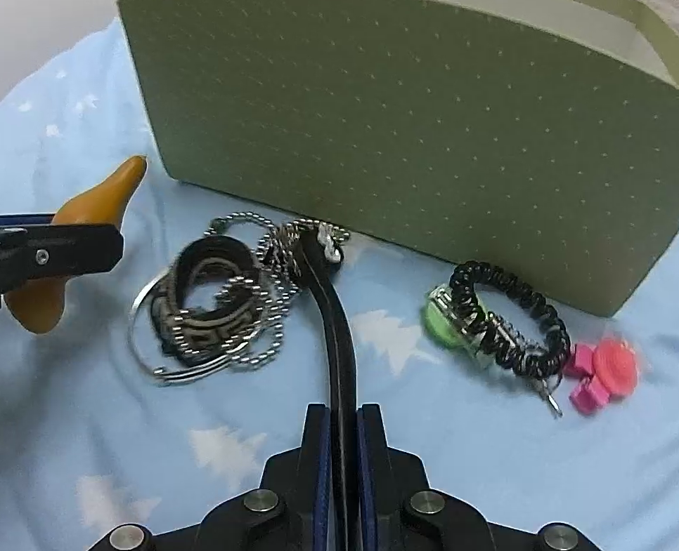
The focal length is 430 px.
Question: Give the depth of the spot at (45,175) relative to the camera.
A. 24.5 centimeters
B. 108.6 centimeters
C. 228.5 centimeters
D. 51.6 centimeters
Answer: A

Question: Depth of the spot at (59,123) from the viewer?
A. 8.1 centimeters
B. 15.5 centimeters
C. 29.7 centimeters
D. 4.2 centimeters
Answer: C

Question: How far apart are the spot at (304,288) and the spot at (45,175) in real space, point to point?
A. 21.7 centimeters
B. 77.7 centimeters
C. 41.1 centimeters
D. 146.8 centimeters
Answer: A

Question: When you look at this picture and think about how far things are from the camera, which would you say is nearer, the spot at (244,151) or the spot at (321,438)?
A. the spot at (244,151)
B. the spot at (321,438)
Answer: B

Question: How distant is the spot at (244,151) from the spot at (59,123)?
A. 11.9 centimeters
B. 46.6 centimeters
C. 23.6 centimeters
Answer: C

